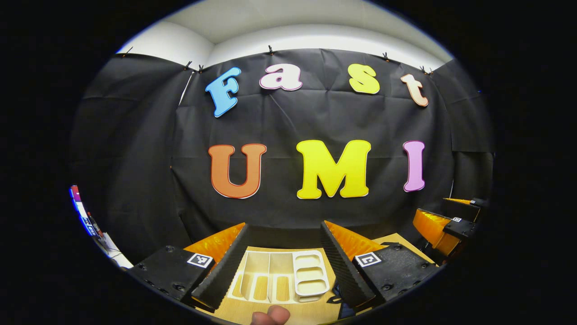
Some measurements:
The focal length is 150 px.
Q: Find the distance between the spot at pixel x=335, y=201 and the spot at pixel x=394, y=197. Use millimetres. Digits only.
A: 329
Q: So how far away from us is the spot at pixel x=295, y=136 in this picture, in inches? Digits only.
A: 24.1
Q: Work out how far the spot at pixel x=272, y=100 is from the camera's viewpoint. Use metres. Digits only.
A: 0.632
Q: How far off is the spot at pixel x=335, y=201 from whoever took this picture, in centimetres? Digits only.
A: 59.7
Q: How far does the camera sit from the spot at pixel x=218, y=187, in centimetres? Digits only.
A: 61.6
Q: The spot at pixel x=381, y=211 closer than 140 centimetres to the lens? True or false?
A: true
